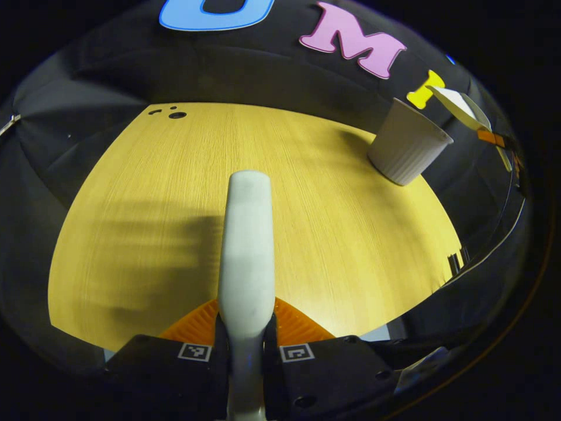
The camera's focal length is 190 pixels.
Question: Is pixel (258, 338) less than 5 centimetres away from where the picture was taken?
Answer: no

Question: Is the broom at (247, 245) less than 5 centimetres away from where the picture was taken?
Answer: no

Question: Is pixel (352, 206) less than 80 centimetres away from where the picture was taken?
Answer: yes

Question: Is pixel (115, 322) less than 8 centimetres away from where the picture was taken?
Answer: no

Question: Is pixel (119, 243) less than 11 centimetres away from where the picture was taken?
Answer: no

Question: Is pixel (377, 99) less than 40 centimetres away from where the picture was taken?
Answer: no

